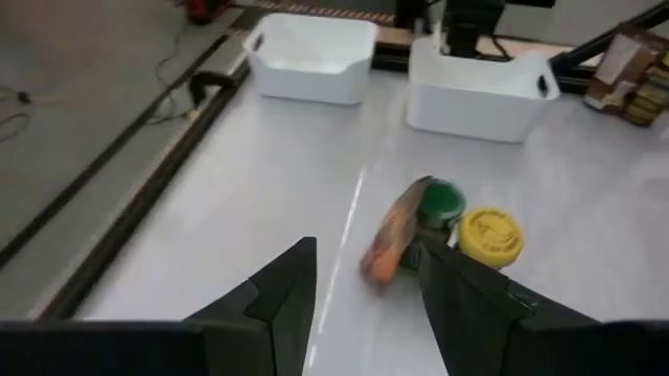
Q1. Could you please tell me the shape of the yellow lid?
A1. It is round.

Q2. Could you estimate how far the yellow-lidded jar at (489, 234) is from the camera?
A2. 0.260 m.

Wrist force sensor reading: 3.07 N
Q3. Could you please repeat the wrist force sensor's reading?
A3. It reads 3.07 N.

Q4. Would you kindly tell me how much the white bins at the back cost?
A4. Sorry, the photo can't tell me that.

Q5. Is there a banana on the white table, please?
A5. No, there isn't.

